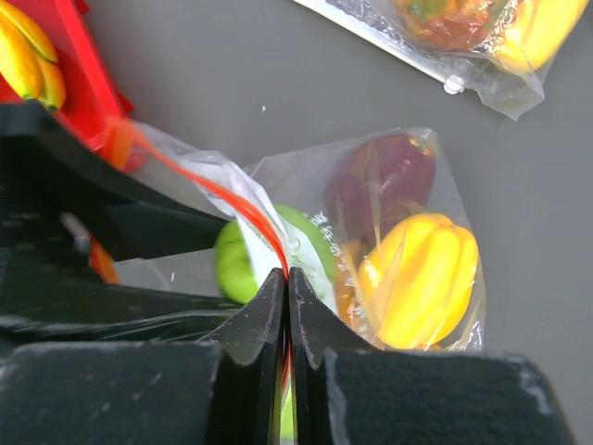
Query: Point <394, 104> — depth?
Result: Point <394, 104> has a depth from the camera of 34.8 centimetres.
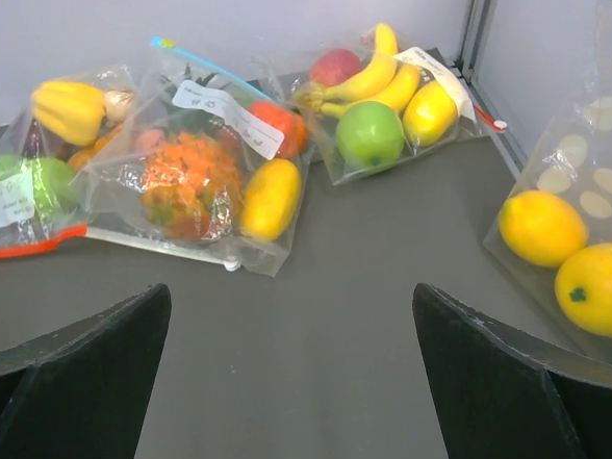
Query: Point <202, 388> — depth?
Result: Point <202, 388> has a depth from the camera of 37.4 centimetres.
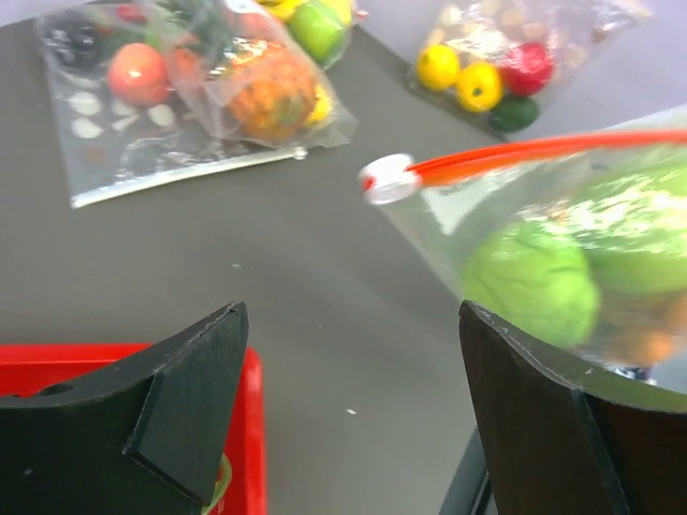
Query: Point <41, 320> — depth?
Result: Point <41, 320> has a depth from the camera of 34.9 centimetres.
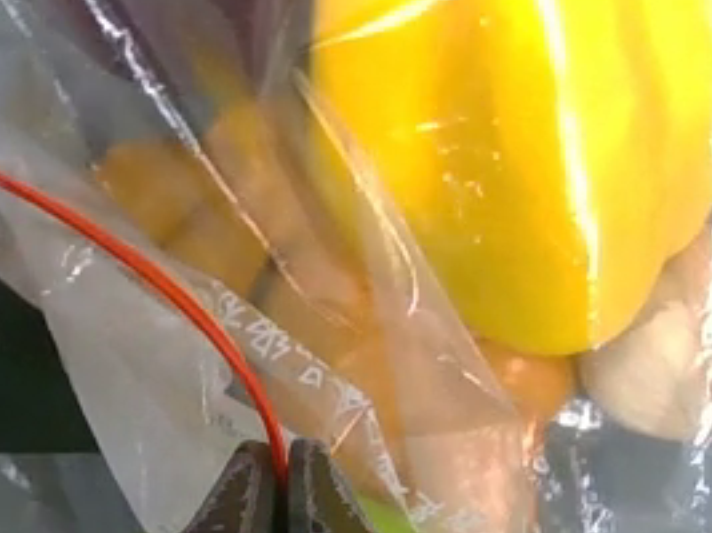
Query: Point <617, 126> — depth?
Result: Point <617, 126> has a depth from the camera of 17.2 centimetres.
